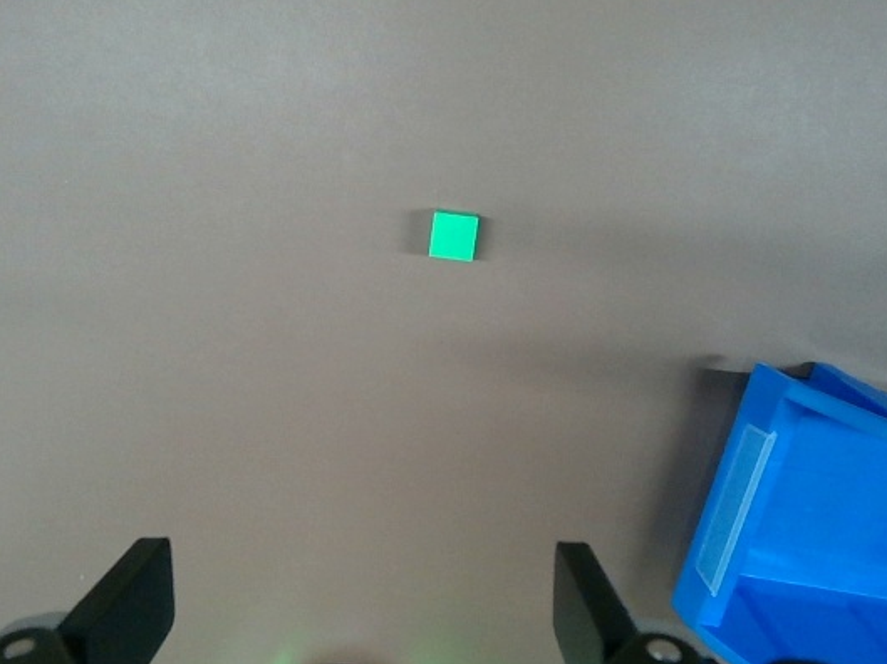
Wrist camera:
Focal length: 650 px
(1) Required end-effector translation to the green cube at (451, 237)?
(A) left: 4.6 centimetres / down: 11.1 centimetres / forward: 36.9 centimetres
(B) right: 4.6 centimetres / up: 11.1 centimetres / forward: 36.9 centimetres
(C) right: 4.6 centimetres / down: 11.1 centimetres / forward: 36.9 centimetres
(D) left: 4.6 centimetres / up: 11.1 centimetres / forward: 36.9 centimetres
Solution: (B)
